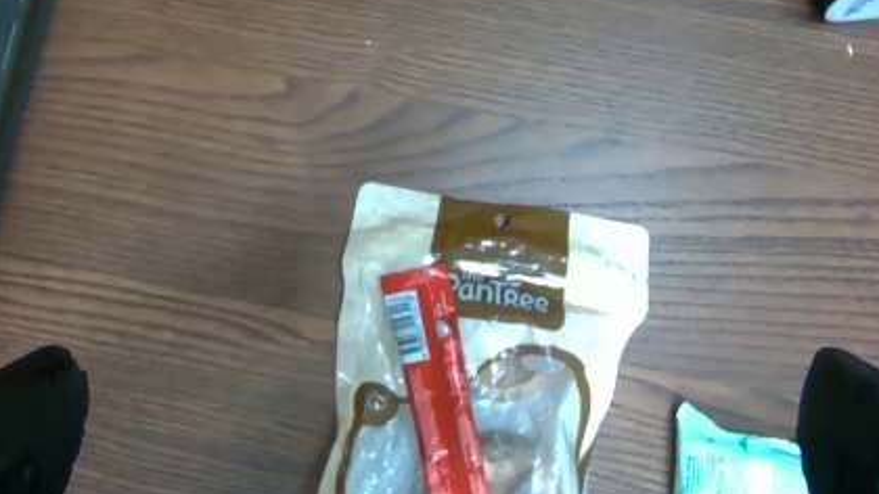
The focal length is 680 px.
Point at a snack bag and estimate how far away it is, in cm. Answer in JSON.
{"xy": [549, 266], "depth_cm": 34.2}
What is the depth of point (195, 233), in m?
0.360
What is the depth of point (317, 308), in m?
0.354
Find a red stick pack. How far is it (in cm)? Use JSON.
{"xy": [419, 292], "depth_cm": 32.5}
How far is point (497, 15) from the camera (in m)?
0.384
